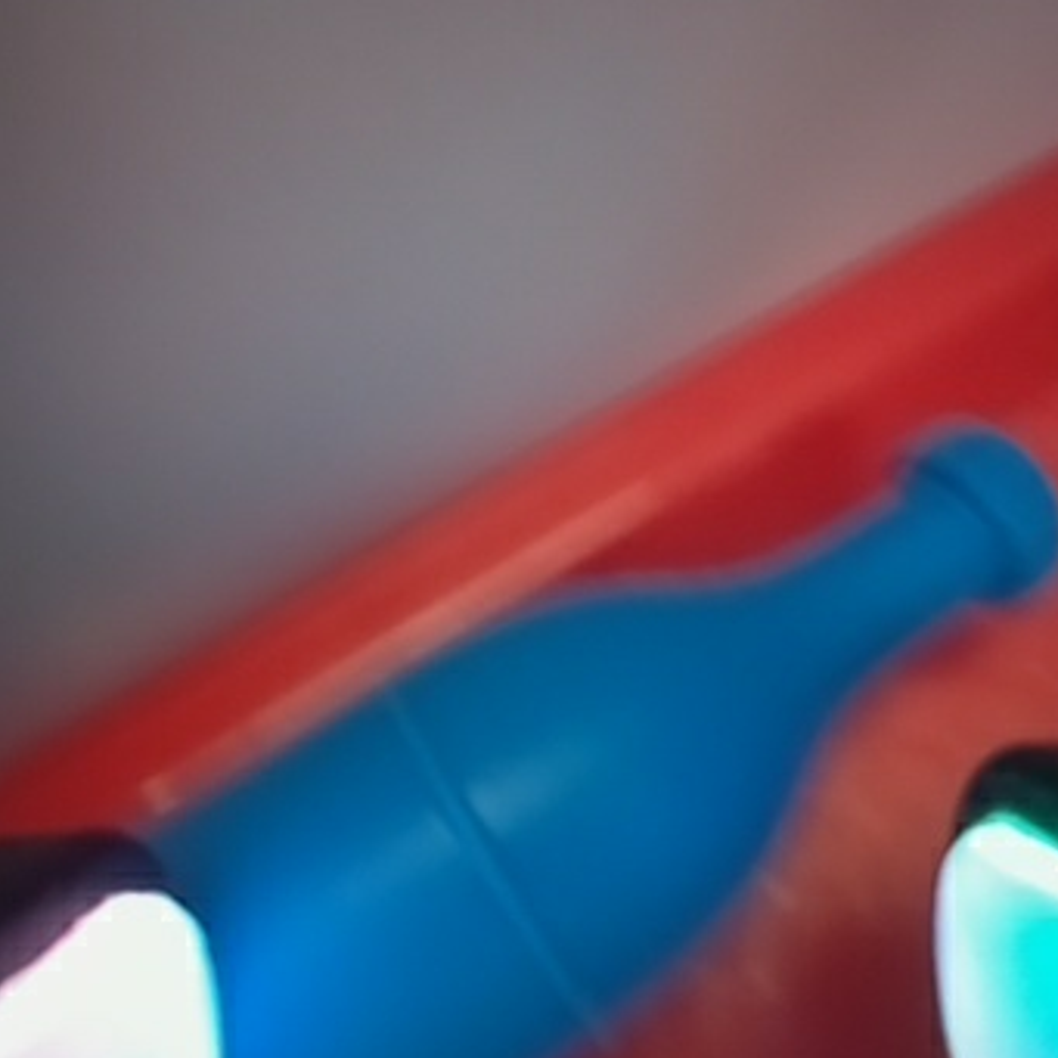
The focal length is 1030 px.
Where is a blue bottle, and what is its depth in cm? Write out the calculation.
Position in the image: (569, 808)
Edge pixels: (478, 635), (681, 957)
Size in the image = √((681 - 478)² + (957 - 635)²) = 381 px
Actual size ≈ 3.0 cm
Distance = focal length · actual size / size in the image = 1030 · 3.0 / 381 = 8.1 cm
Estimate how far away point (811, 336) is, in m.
0.107
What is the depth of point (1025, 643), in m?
0.103
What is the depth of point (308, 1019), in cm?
7.0
